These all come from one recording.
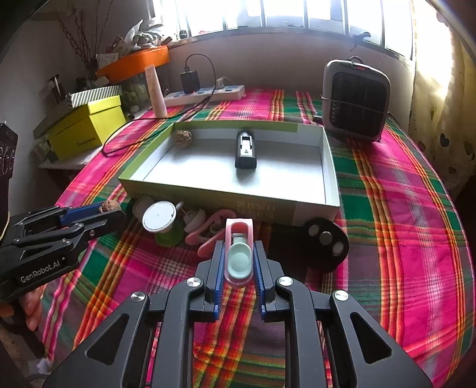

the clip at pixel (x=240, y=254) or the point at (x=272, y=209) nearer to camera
The clip at pixel (x=240, y=254)
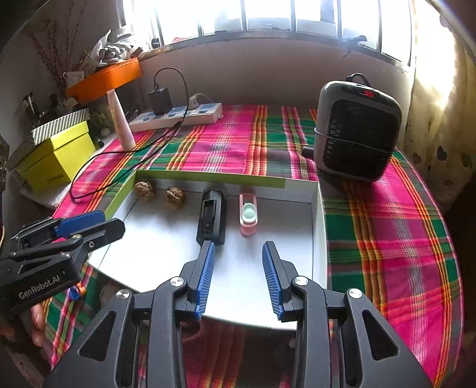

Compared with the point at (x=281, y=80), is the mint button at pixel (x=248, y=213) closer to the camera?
Yes
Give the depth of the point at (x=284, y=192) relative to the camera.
About 20.4 cm
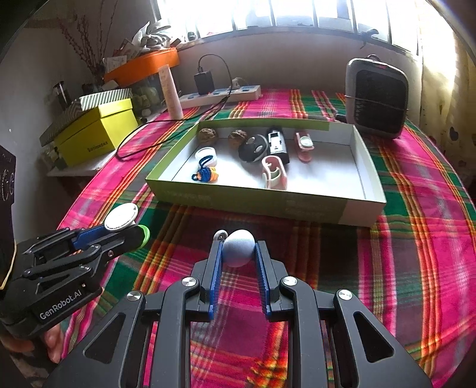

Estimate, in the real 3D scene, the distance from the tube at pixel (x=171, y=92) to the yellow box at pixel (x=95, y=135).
About 22.9 cm
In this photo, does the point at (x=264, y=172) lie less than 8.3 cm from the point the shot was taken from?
No
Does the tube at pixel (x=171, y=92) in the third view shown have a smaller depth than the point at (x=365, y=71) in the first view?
No
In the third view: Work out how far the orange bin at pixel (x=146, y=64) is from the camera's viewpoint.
About 39.9 cm
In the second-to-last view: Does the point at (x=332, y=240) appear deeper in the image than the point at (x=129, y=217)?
No
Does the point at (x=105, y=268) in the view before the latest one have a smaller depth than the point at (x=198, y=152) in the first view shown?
Yes
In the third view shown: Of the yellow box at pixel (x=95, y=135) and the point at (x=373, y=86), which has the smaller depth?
The point at (x=373, y=86)
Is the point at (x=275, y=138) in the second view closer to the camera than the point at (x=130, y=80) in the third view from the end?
Yes
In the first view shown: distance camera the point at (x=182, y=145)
About 27.1 cm
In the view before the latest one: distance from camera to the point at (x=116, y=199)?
About 19.8 cm
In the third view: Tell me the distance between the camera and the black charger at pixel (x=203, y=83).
About 43.2 cm
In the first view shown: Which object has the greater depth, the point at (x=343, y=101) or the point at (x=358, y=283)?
The point at (x=343, y=101)
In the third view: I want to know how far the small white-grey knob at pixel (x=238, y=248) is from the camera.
About 11.0 cm
